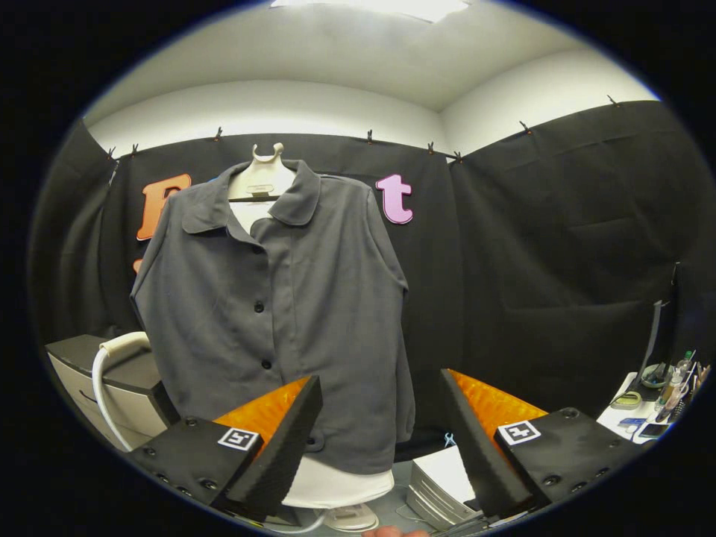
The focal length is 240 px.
Is the dark grey buttoned collared shirt at (x=284, y=313) or is the spot at pixel (x=517, y=371) the farther one from the camera? -> the spot at pixel (x=517, y=371)
Does the spot at pixel (x=334, y=168) lie farther from the camera than the spot at pixel (x=565, y=368)? -> yes
Report the depth value at the spot at pixel (x=355, y=154). -> ~44.5 inches
Could you estimate how far the spot at pixel (x=325, y=343) is from the camera? -> ~13.6 inches
Taking depth into account, what's the distance between the spot at pixel (x=531, y=360) and the dark grey buttoned collared shirt at (x=284, y=313)? -> ~41.4 inches
